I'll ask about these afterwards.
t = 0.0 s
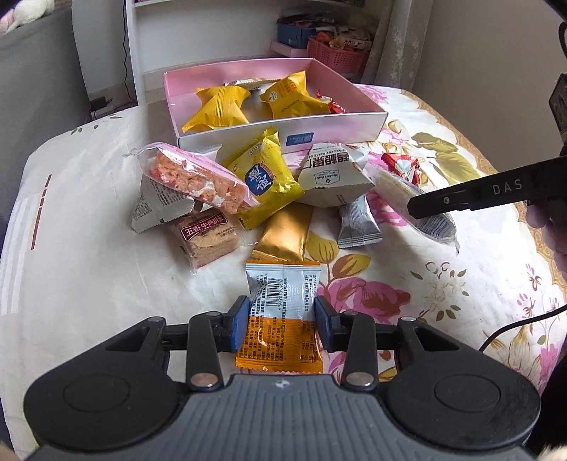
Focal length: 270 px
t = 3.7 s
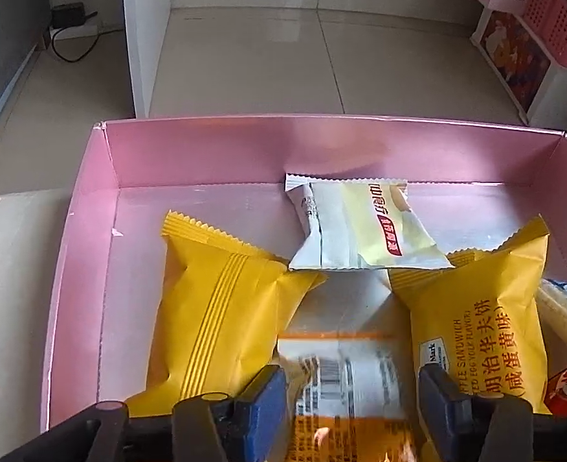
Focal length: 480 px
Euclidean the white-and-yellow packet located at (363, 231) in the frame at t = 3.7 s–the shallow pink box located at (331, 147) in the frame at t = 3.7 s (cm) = 5.4
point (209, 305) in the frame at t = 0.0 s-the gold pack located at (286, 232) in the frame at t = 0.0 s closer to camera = point (209, 305) in the frame at t = 0.0 s
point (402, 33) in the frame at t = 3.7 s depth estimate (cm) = 97.8
